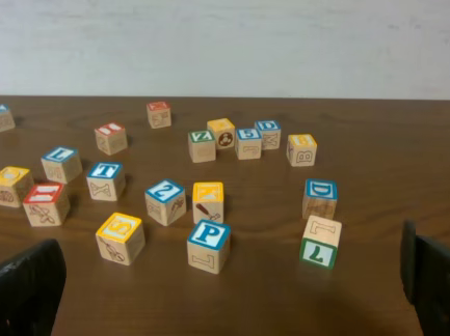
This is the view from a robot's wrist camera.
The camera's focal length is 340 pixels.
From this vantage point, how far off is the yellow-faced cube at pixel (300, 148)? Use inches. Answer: 16.8 inches
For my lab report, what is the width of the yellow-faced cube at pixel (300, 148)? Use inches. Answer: 1.4 inches
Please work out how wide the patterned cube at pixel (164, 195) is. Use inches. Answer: 1.8 inches
